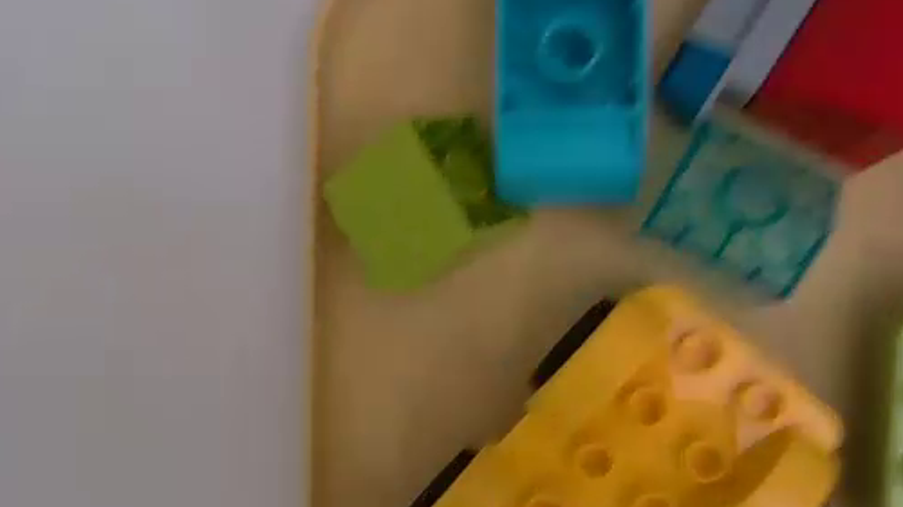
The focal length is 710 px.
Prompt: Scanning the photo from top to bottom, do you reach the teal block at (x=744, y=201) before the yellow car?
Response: Yes.

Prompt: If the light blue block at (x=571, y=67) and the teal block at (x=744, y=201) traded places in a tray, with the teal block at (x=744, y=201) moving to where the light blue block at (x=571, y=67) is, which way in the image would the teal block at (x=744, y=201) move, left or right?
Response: Left.

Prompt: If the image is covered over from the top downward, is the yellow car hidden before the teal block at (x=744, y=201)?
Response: No.

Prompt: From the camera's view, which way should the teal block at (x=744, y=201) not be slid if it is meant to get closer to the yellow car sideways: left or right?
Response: Right.

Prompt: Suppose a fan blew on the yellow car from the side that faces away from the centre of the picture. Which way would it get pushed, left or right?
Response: Left.

